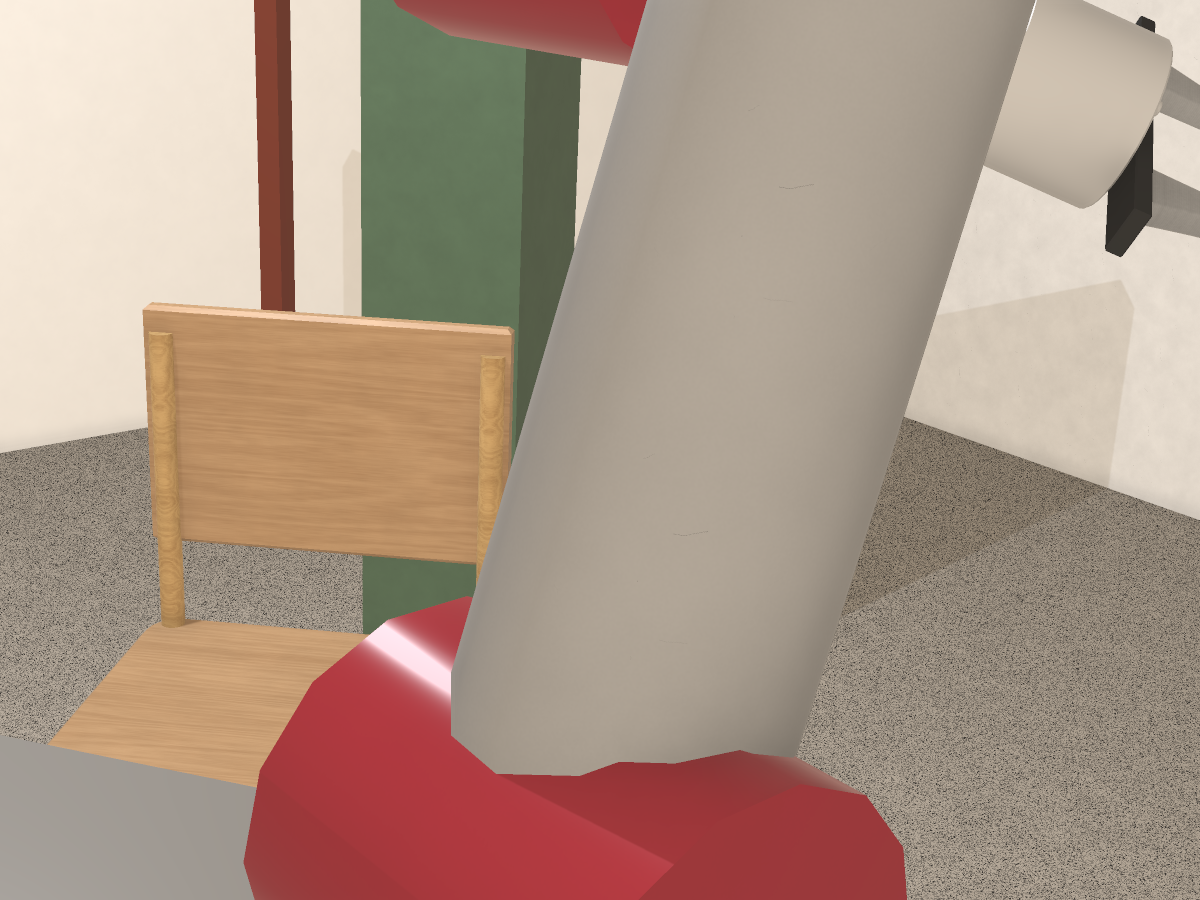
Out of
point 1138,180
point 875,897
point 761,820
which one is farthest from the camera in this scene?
point 1138,180

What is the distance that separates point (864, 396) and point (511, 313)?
2441 millimetres

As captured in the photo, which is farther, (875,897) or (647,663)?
(875,897)

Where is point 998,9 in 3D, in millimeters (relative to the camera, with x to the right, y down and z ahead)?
(83, -91, 355)

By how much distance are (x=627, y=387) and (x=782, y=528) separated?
4.4 centimetres

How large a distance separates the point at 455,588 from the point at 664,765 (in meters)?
2.630

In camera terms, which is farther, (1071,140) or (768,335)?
(1071,140)

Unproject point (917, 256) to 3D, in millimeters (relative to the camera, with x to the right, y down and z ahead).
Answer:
(67, -41, 360)

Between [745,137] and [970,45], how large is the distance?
0.165ft

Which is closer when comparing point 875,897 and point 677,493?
point 677,493

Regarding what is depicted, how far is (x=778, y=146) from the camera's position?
1.137ft

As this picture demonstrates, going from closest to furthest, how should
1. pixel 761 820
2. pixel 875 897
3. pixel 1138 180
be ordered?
pixel 761 820
pixel 875 897
pixel 1138 180

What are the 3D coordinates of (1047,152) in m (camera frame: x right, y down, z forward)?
(0.141, -0.094, 0.540)

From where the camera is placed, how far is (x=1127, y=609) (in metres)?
3.362

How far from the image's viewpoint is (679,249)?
354 mm

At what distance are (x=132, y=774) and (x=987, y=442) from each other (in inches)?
145.80

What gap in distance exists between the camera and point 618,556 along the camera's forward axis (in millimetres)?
358

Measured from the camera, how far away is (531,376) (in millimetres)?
2887

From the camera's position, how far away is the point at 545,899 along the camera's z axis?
1.124ft

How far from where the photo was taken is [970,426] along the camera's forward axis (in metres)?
4.326

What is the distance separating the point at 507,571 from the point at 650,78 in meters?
0.111

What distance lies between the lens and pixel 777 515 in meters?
0.358

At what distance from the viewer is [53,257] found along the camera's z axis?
12.772 feet
